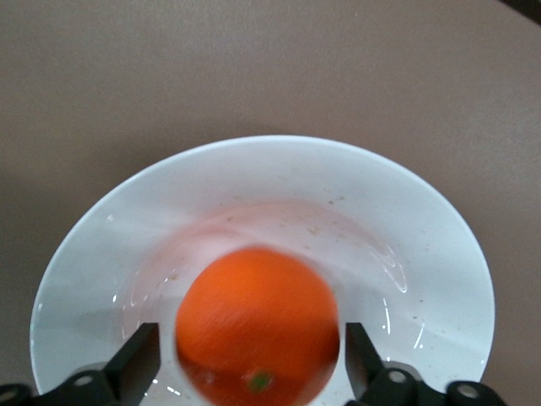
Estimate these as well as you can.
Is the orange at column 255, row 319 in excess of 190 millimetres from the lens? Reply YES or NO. NO
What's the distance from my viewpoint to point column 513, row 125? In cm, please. 17.1 centimetres
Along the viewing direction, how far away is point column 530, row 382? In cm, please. 22.8 centimetres
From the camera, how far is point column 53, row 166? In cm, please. 16.0 centimetres
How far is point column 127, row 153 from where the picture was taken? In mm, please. 161 millimetres
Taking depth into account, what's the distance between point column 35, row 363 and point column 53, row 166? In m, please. 0.092 metres
